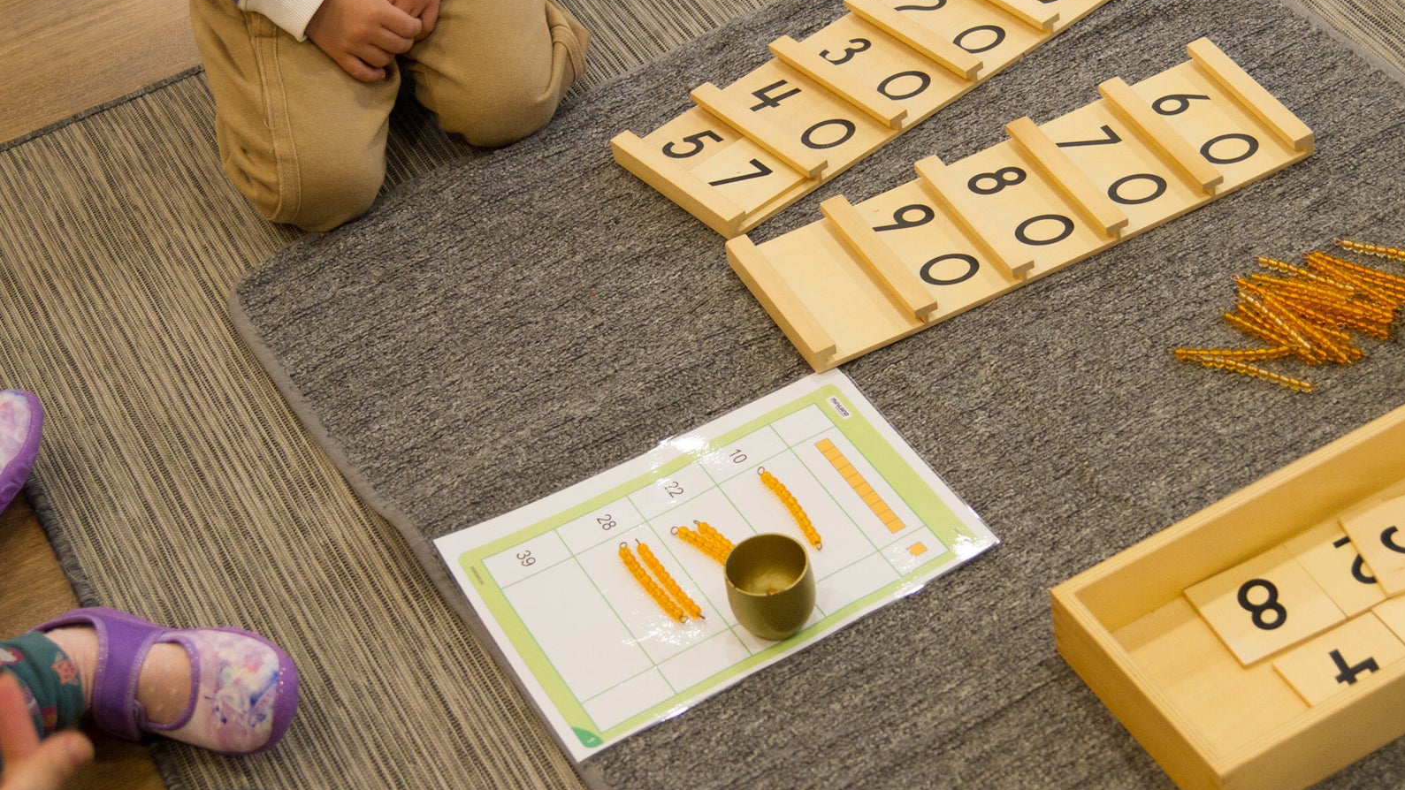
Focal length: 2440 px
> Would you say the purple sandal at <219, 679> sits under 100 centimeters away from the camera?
no
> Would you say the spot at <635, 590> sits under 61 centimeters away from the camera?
no
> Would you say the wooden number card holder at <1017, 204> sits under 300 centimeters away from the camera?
yes
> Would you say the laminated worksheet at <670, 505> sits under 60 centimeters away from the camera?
no
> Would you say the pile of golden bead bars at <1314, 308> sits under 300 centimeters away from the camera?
yes
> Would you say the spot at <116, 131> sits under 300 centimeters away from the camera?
yes
